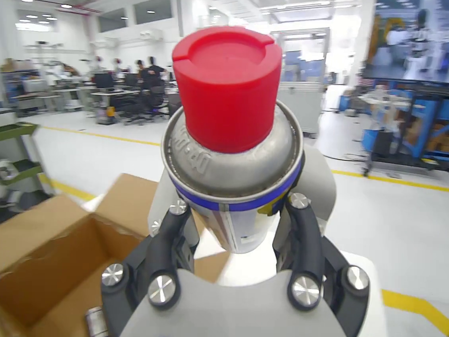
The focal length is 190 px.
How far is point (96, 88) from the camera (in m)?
3.527
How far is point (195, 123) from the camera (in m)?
0.064
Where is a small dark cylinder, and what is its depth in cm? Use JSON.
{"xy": [96, 321], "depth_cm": 32.7}
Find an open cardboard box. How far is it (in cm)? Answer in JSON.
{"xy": [45, 252], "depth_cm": 36.4}
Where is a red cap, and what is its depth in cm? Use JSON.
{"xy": [228, 92], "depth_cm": 5.1}
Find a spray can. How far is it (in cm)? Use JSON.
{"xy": [232, 180], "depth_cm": 7.1}
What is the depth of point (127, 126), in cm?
367.5
